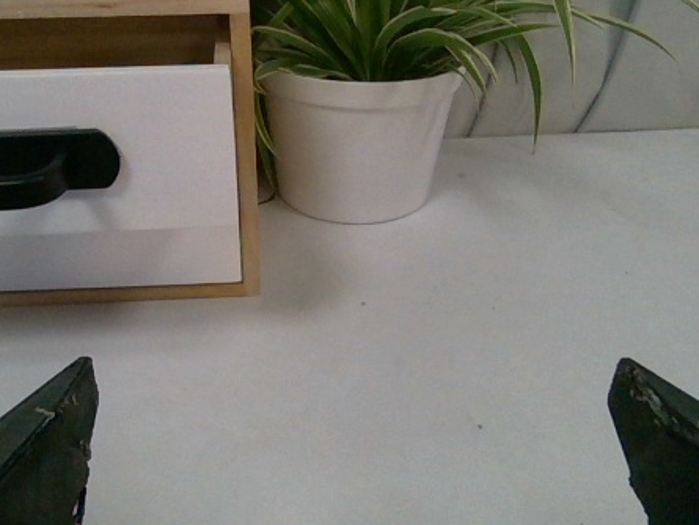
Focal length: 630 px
Going by depth from the camera, is the spot at 178,209 the nearer one relative to the spot at 327,384?
Answer:
yes
what is distance of the spot at 322,359 to the camera
(in centimeters)
Answer:
40.8
Say the depth of the spot at 478,407. (in centimeters)
Answer:
37.9
